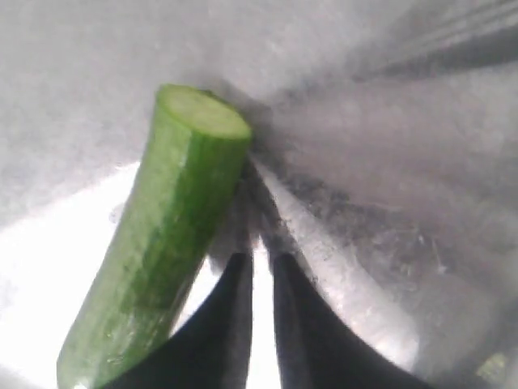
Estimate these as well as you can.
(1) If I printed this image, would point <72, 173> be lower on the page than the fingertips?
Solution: No.
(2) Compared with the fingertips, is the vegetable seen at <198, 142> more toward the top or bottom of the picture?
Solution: The vegetable seen at <198, 142> is nearer the top of the picture than the fingertips.
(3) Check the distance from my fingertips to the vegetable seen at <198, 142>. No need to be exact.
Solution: 56 mm, roughly.
